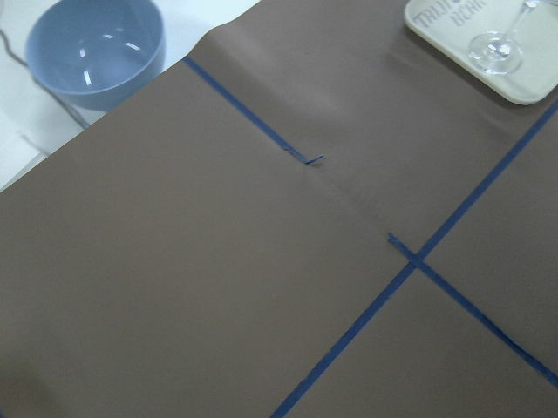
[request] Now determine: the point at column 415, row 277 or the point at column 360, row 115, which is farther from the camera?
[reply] the point at column 360, row 115
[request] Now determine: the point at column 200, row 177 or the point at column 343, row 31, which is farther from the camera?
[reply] the point at column 343, row 31
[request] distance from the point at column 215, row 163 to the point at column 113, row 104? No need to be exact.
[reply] 6 inches
